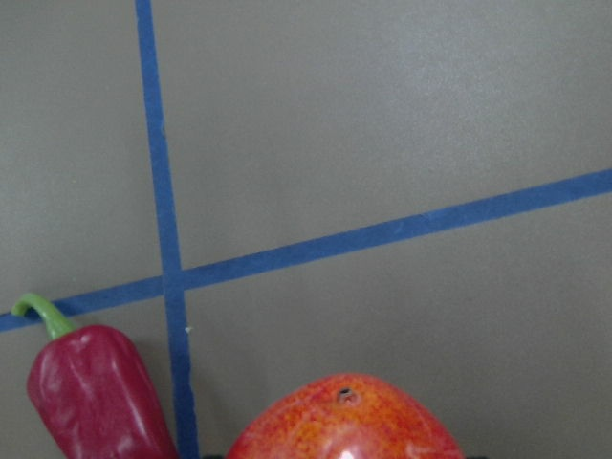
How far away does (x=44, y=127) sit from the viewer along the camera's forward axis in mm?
255

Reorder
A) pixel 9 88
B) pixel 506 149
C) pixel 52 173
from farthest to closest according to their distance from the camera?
pixel 9 88
pixel 52 173
pixel 506 149

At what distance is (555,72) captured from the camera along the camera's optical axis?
0.202 m

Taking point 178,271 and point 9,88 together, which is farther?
point 9,88

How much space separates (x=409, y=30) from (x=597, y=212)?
123 millimetres

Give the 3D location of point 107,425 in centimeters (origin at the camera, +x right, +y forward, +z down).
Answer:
(-7.7, 17.1, 7.7)

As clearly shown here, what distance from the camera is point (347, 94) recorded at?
8.69 inches

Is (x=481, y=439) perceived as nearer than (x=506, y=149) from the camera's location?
Yes

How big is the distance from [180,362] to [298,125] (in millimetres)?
127

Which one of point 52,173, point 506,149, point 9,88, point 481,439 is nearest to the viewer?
point 481,439

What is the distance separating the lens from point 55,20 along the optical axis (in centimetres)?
27.6

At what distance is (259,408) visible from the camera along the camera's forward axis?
19.0 cm

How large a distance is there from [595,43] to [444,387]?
170mm

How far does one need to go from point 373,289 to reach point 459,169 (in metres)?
0.067

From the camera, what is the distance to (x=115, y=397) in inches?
6.90

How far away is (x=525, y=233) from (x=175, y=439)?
17.5 centimetres

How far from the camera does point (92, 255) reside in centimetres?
22.6

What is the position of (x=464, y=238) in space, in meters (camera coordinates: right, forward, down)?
(0.068, 0.191, 0.005)

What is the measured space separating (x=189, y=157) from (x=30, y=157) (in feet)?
0.328

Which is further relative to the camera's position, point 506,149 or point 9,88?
point 9,88

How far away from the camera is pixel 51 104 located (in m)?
0.259

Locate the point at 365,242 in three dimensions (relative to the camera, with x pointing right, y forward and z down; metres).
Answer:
(0.027, 0.198, 0.007)

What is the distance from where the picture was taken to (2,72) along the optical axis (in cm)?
27.4
